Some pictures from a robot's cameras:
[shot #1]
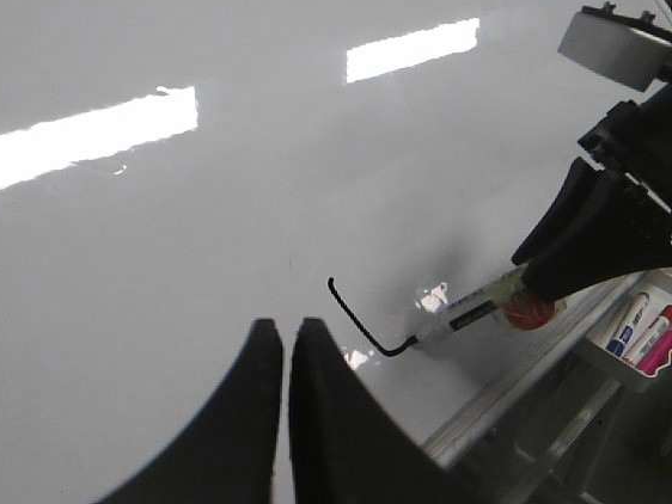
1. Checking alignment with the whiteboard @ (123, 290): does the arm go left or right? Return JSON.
{"result": "left"}
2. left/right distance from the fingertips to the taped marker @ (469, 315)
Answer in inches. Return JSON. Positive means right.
{"right_in": 4.2}
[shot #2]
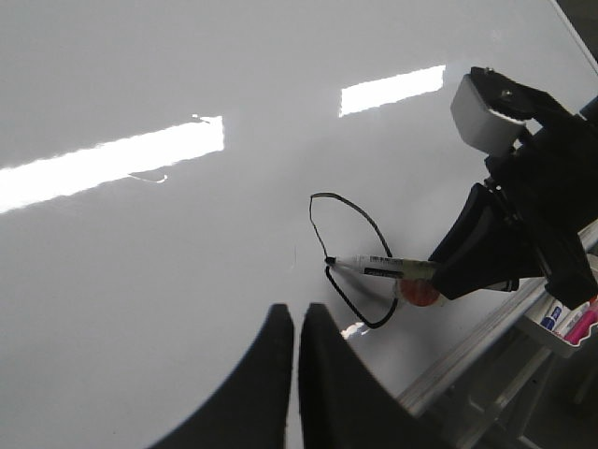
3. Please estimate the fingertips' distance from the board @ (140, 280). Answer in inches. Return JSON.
{"result_in": 7.4}
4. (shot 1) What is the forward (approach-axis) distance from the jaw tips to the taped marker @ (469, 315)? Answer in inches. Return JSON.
{"result_in": 7.7}
